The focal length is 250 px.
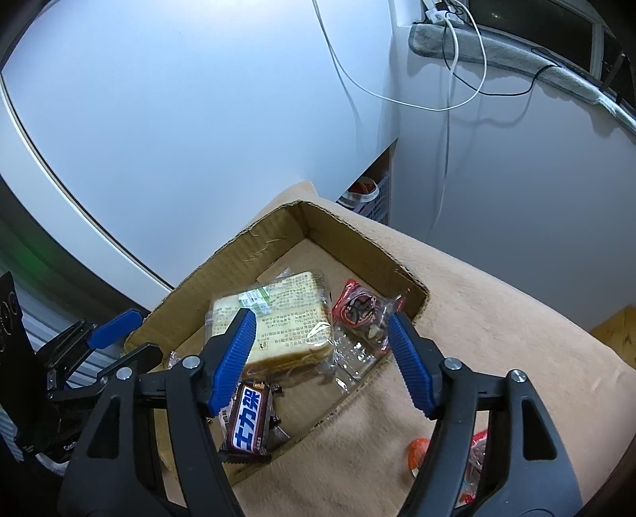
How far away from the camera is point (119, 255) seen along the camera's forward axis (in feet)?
0.636

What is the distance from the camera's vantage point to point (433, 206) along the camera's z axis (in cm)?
68.8

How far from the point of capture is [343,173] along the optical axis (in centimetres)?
47.8

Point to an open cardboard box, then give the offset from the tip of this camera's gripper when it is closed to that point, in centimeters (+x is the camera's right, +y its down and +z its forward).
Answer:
[254,255], offset (-6.9, -3.3, 12.3)

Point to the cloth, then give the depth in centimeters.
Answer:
[497,318], 19.0 centimeters

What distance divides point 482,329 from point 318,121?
14.23 inches

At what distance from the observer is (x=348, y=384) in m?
0.189

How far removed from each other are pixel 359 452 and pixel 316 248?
0.707 ft

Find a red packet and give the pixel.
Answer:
(358, 308)

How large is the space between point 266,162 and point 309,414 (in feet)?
0.995

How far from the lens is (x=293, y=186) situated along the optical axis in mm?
373

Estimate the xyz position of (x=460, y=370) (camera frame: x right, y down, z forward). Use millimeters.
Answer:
(49, 41, 68)

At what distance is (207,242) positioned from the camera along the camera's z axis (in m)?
0.294

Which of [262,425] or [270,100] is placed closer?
[262,425]

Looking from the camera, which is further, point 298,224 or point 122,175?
point 298,224

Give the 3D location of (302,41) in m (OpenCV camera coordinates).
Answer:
(-0.024, -0.286, 0.241)

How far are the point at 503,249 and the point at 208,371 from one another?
2.592 feet

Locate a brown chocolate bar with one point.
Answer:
(249, 422)

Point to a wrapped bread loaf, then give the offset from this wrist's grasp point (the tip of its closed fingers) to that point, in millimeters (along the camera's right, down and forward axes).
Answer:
(286, 314), offset (-28, 14, 61)

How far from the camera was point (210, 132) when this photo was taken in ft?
0.750

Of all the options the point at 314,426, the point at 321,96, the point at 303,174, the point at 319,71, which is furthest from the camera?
the point at 303,174

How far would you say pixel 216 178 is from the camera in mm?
265
